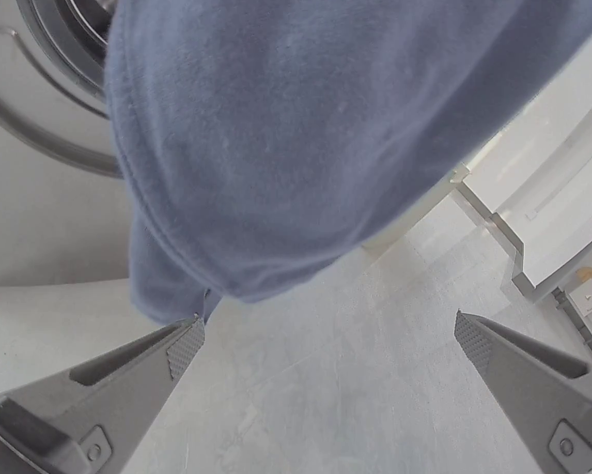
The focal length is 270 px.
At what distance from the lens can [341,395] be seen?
0.48 m

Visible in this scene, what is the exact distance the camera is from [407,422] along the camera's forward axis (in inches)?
19.39

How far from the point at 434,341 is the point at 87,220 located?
32.30 inches

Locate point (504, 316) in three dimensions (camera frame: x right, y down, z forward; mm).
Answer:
(959, 420, 1046)

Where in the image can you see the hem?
[181, 285]

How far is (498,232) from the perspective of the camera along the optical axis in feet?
6.80

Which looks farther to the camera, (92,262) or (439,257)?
(439,257)

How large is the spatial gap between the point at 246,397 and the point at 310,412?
4.49 inches

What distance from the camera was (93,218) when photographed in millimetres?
267

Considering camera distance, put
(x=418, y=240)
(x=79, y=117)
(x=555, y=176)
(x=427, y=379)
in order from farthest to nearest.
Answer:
(x=555, y=176)
(x=418, y=240)
(x=427, y=379)
(x=79, y=117)

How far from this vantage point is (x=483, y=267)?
4.220ft

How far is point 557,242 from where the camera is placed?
4.361 feet

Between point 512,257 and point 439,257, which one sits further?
point 512,257

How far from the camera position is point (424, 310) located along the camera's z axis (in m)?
0.77

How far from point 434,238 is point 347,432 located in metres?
0.98

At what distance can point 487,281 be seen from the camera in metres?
1.20

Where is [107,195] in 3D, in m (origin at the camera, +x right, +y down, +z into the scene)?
(-0.199, -0.036, 0.251)

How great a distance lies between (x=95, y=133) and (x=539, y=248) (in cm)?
238.8
